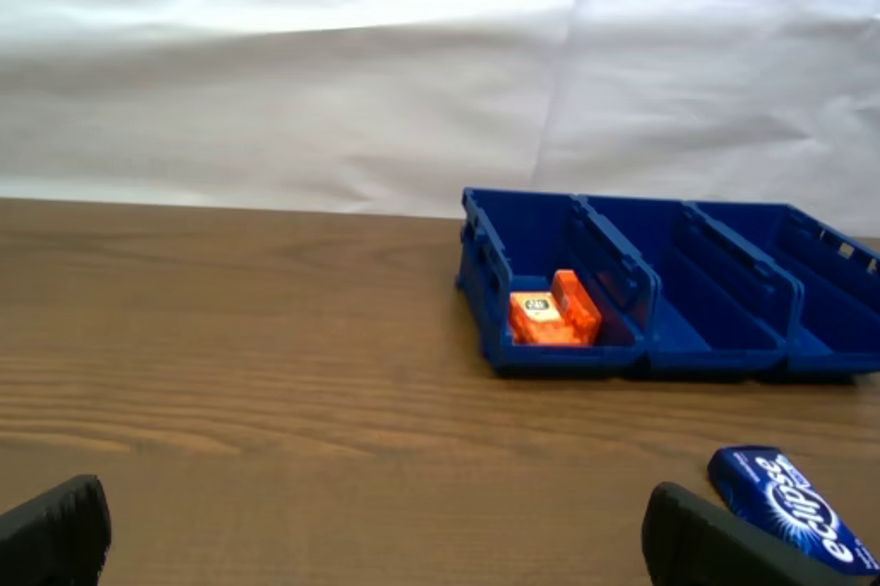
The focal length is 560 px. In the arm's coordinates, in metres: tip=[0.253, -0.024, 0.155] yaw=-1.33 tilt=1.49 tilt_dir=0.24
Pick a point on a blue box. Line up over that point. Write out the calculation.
Blue box: pixel (766, 490)
Spot straight below the gripper: below the picture
Error right in the picture ≈ 0.208 m
Error up in the picture ≈ 0.144 m
Picture right, in the arm's axes = (cos(yaw), sin(yaw)) = (cos(-1.33), sin(-1.33)) = (0.238, -0.971)
Picture up, in the arm's axes = (-sin(yaw), cos(yaw)) = (0.971, 0.238)
Move = error right * picture right + error up * picture up = 0.208 * (0.238, -0.971) + 0.144 * (0.971, 0.238) = (0.189, -0.168) m
New position = tip + move = (0.253, -0.024) + (0.189, -0.168) = (0.442, -0.192) m
Distance to move = sqrt(0.189^2 + (-0.168)^2) = 0.253 m
Lined up before the move (within 0.02 m)? 0.253 >= 0.02, so no
